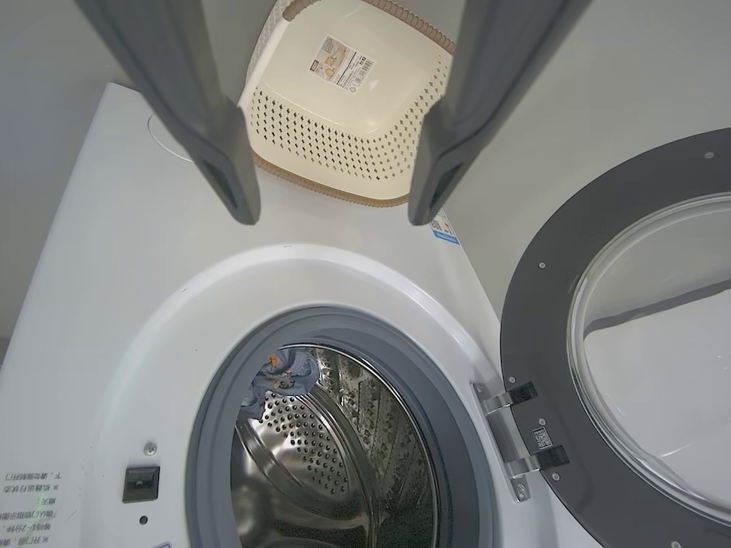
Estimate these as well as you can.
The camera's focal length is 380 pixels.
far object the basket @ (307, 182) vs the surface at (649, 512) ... basket @ (307, 182)
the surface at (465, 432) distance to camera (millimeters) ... 418
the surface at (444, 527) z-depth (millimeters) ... 385
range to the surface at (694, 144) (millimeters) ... 418
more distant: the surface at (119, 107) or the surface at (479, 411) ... surface at (479, 411)
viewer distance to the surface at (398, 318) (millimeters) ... 485
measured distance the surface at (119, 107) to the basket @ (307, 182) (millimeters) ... 220
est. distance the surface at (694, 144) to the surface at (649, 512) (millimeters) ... 389
